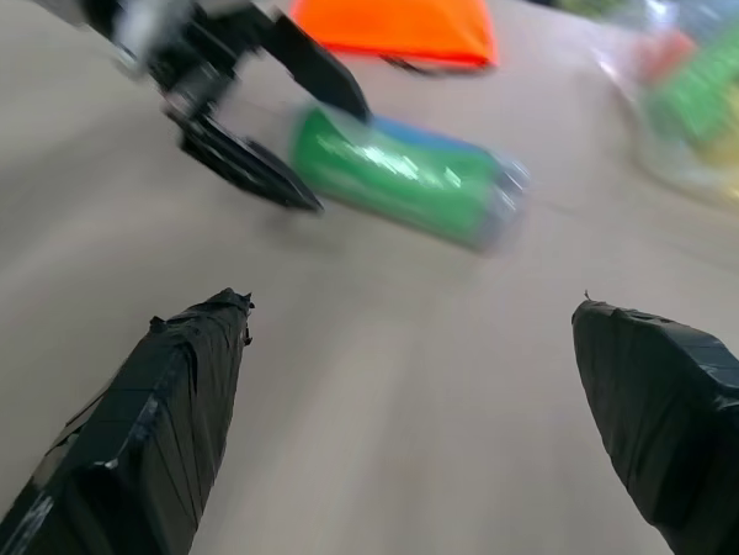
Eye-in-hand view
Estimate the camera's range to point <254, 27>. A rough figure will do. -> 244mm
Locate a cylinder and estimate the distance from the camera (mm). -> <400, 174>, 276mm
